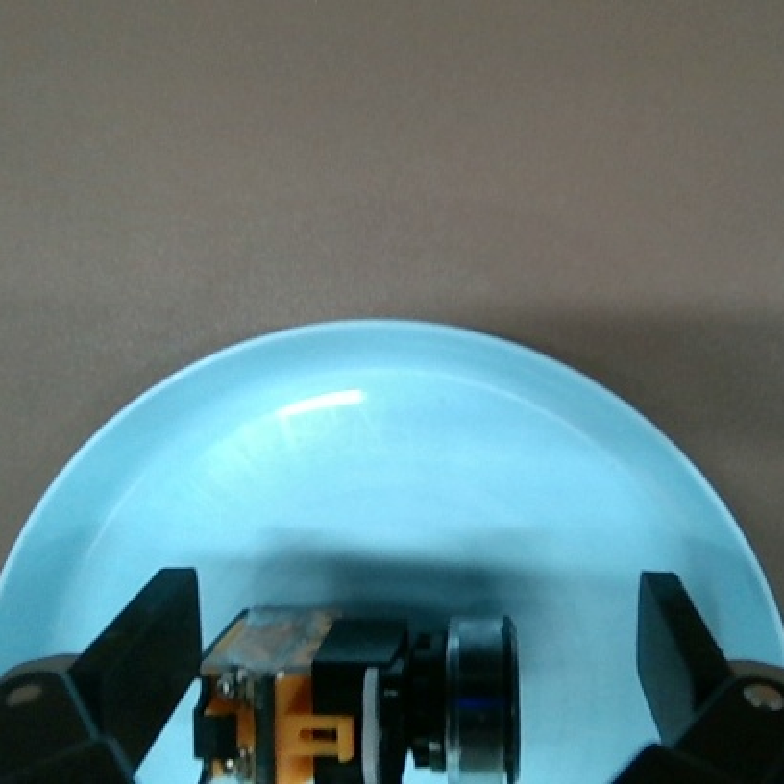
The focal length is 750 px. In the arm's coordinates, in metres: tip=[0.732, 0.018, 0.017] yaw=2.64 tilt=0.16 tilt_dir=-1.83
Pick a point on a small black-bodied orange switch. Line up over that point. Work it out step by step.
Small black-bodied orange switch: pixel (354, 708)
Spot straight below the gripper: (424, 594)
Error right in the image ≈ -0.012 m
Error up in the image ≈ -0.014 m
Image right, in the arm's axes = (cos(yaw), sin(yaw)) = (cos(2.64), sin(2.64)) = (-0.877, 0.481)
Image up, in the arm's axes = (-sin(yaw), cos(yaw)) = (-0.481, -0.877)
Move = error right × image right + error up × image up = -0.012 × (-0.877, 0.481) + (-0.014) × (-0.481, -0.877) = (0.017, 0.007) m
Target = tip + move = (0.732, 0.018) + (0.017, 0.007) = (0.749, 0.025) m
Distance to move = √(0.017² + 0.007²) = 0.018 m
Lined up to begin with (within 0.02 m)? 0.018 < 0.02, so yes
